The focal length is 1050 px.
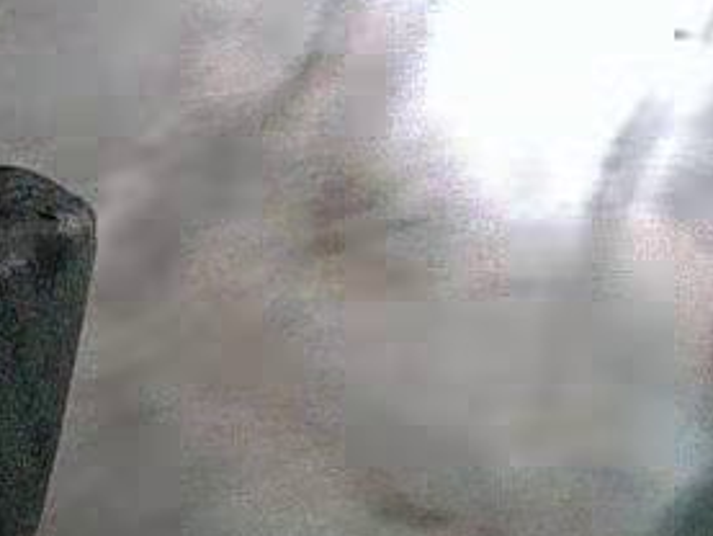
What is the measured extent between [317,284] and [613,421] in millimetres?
308

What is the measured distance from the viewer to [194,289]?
1.022 meters

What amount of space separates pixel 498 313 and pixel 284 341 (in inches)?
8.42

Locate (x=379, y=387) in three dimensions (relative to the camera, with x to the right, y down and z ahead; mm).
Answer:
(22, 108, 971)

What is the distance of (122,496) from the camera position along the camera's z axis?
0.889m

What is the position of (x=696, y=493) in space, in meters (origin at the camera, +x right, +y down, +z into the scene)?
(0.282, 0.186, 0.887)

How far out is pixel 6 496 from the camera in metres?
0.081

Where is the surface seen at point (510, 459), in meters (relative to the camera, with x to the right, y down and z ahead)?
(0.137, 0.168, 0.941)

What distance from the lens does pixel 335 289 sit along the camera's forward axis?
104.1 centimetres

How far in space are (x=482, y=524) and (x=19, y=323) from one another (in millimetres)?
863

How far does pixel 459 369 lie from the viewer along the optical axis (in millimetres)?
993

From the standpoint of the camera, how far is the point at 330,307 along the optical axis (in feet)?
3.365

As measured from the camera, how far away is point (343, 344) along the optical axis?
999mm

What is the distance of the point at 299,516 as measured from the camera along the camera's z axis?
895mm

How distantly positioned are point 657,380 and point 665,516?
0.452ft

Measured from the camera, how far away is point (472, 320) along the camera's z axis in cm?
103.4
